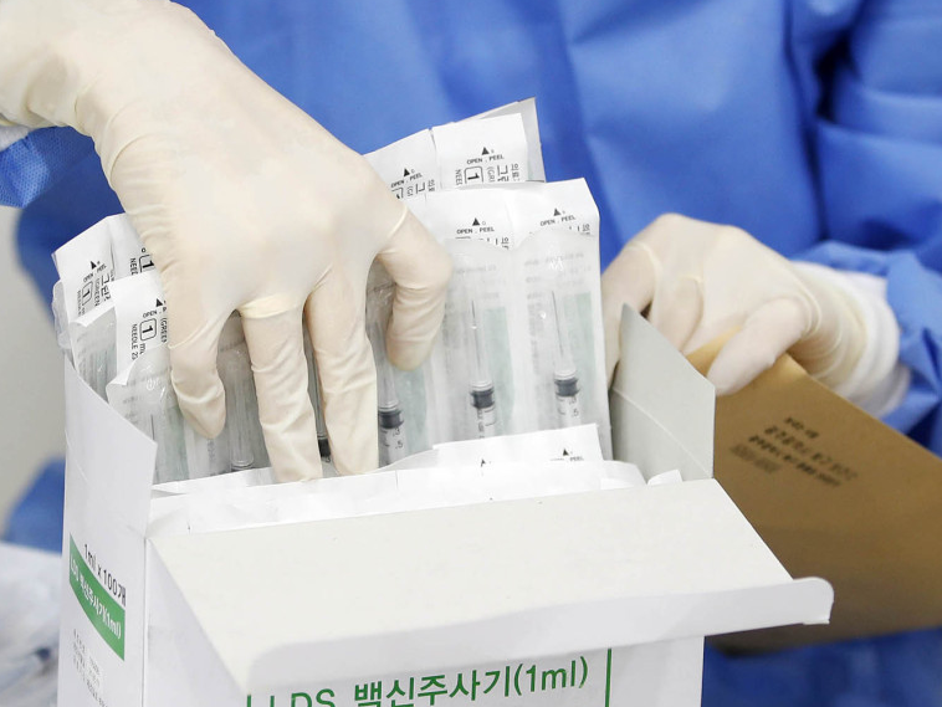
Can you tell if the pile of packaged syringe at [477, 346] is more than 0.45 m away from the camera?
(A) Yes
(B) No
A

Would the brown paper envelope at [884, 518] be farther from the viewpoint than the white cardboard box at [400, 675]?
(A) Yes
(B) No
A

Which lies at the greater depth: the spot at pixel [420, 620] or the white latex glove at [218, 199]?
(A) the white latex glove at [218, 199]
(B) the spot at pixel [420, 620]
A

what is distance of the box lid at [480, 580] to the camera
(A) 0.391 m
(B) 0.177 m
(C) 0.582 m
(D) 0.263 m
C

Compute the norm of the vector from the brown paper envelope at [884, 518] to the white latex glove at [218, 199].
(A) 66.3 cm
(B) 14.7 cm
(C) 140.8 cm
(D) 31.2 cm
D

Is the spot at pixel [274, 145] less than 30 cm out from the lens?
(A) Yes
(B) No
B

